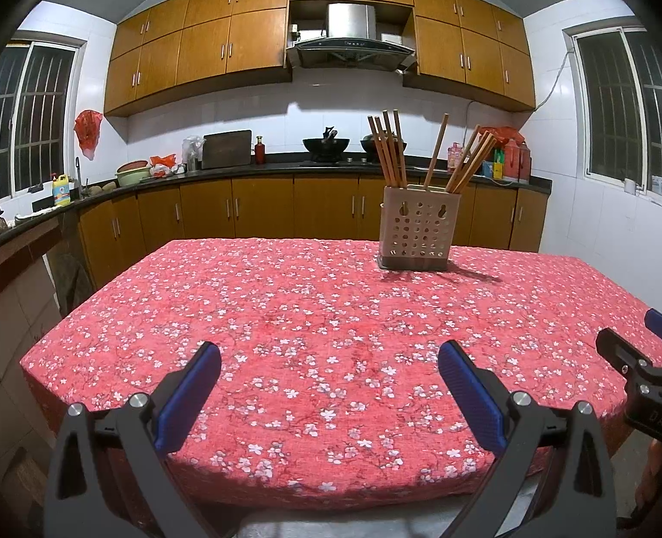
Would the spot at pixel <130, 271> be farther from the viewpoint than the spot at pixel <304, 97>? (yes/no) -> no
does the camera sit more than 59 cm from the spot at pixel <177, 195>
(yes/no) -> yes
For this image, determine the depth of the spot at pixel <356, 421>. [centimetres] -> 18.2 cm
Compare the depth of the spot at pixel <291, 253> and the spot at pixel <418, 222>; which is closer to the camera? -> the spot at pixel <418, 222>
